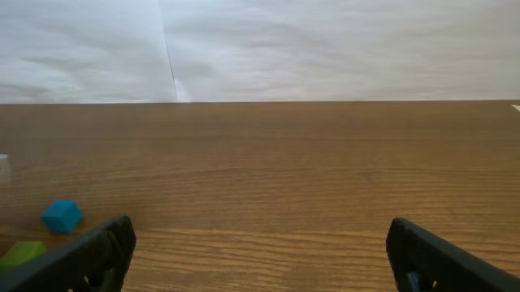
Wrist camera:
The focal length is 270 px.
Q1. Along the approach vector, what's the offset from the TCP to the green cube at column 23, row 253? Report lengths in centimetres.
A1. Roughly 10.5 centimetres.

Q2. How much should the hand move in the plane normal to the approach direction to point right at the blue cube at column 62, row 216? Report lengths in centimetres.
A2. Left by 23.4 centimetres, down by 14.3 centimetres.

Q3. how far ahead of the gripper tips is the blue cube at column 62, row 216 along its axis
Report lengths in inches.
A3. Roughly 6.2 inches.

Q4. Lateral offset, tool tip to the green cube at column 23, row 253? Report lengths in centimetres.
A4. Left by 23.6 centimetres.

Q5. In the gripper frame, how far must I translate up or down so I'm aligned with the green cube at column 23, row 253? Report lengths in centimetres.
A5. Down by 14.3 centimetres.

